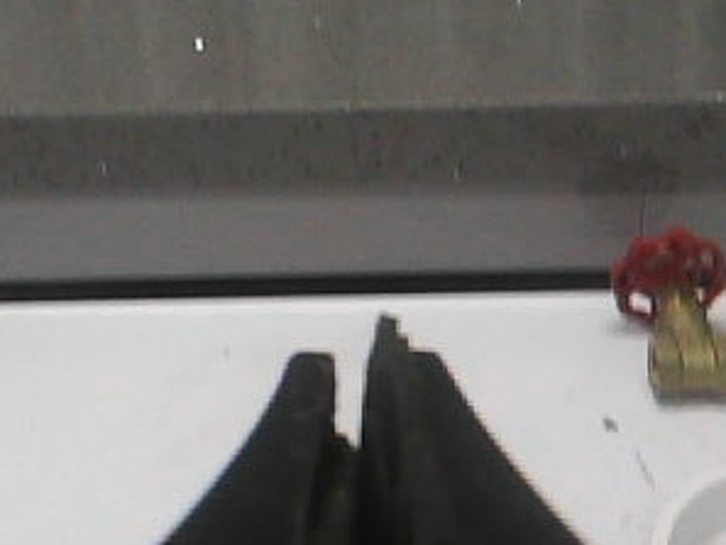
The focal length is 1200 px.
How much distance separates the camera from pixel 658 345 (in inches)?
19.57

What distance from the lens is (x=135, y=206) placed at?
1.929 ft

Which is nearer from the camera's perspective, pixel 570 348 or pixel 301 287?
pixel 570 348

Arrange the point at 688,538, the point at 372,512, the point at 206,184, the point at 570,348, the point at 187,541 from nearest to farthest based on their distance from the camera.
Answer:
the point at 187,541 < the point at 372,512 < the point at 688,538 < the point at 570,348 < the point at 206,184

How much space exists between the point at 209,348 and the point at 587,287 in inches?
7.45

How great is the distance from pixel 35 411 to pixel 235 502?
0.435 meters

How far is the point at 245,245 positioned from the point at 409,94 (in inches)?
4.37

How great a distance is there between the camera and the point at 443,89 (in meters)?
0.576

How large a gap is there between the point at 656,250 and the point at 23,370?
285mm

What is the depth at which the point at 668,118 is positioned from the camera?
1.820ft

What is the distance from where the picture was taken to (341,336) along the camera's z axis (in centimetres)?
55.8

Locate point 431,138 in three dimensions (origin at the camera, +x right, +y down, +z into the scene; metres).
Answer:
(0.033, -0.064, 0.565)

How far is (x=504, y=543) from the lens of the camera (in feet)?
0.281

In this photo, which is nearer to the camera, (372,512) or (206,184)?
(372,512)

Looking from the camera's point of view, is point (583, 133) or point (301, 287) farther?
point (301, 287)

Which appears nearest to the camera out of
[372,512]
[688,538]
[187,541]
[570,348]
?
[187,541]

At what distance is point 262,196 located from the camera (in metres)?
0.584

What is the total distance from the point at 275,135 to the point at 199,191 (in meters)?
0.049

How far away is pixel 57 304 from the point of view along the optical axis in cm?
59.9

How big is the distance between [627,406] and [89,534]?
21.7cm

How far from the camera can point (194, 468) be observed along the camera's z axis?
0.468m

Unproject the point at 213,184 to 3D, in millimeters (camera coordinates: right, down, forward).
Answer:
(-73, -43, 581)

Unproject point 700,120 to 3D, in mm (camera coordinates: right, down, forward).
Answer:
(157, -71, 555)
